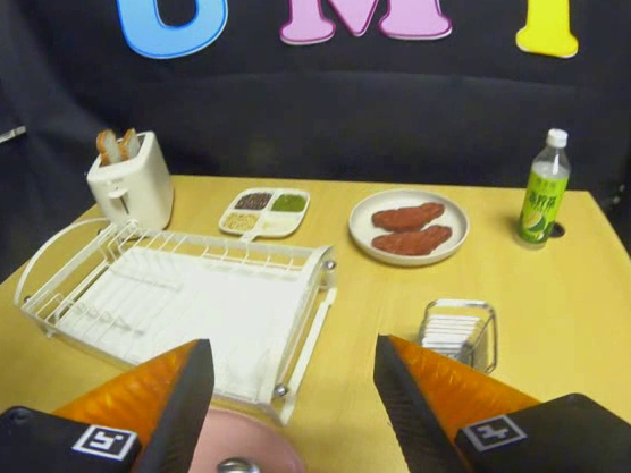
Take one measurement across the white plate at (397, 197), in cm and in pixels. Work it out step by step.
True span ~ 20.2 cm
Edges: (348, 227), (468, 227)
Span in the image = 468 - 348 = 120 px
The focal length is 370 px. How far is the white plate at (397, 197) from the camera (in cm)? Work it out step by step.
Depth = focal length * true span / span in the image = 370 * 20.2 / 120 = 62.3 cm
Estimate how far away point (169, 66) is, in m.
0.79
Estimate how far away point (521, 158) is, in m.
0.73
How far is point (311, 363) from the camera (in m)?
0.40
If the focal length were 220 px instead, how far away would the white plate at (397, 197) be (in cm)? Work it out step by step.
Depth = focal length * true span / span in the image = 220 * 20.2 / 120 = 37.0 cm
